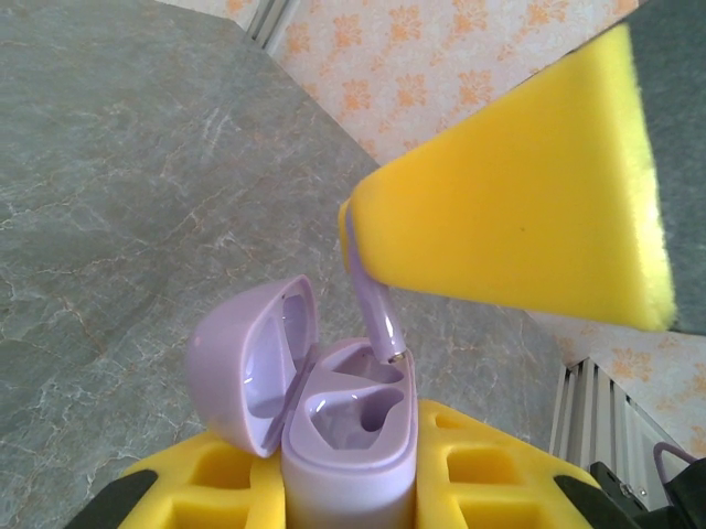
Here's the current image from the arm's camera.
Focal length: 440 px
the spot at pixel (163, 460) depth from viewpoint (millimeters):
66
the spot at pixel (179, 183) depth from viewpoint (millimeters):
356
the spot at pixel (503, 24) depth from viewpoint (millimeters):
562
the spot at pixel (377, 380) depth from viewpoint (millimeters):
84
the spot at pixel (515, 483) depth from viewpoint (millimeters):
62
